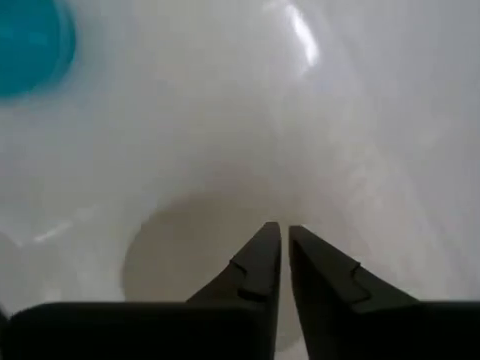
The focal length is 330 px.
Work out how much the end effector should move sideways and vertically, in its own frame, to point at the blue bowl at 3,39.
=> Left: 21.6 cm, up: 7.2 cm.
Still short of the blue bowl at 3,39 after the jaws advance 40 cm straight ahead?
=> No.
